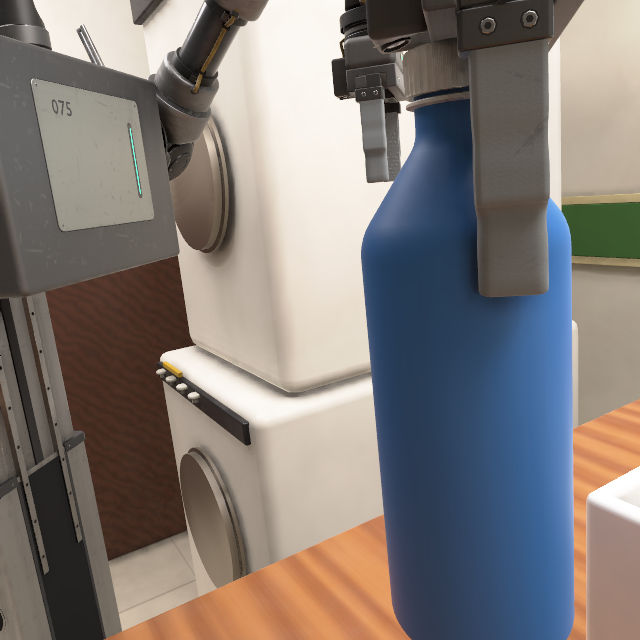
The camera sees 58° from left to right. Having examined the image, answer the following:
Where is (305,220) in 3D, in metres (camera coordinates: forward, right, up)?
(1.144, -0.029, 0.197)

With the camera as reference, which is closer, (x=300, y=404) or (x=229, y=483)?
(x=300, y=404)

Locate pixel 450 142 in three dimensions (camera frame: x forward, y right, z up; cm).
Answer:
(20.6, 4.6, 6.3)

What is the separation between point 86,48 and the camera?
148.0 centimetres

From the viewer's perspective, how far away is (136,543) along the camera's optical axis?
219.3cm

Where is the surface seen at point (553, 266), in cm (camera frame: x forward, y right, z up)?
(19.9, 8.0, 1.8)

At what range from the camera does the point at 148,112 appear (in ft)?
2.83

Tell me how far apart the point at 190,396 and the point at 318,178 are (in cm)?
58.9

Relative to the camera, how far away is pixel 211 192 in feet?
4.00

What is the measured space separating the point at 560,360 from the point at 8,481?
2.755 feet

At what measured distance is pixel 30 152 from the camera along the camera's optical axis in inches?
24.57

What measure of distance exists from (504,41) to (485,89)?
0.01 meters

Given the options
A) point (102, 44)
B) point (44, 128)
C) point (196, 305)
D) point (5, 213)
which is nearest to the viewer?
point (5, 213)

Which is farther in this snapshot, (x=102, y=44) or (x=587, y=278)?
(x=102, y=44)

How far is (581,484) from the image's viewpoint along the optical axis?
71.1 cm

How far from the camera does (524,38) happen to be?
160 millimetres

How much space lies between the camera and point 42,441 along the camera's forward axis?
35.36 inches

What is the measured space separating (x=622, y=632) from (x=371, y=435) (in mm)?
946

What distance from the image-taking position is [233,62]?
109.5 centimetres

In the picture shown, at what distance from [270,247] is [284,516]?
545 millimetres

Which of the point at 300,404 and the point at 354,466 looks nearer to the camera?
the point at 300,404

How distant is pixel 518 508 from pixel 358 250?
3.380 ft

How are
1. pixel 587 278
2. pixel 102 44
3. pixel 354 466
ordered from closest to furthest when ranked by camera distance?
pixel 354 466 → pixel 587 278 → pixel 102 44
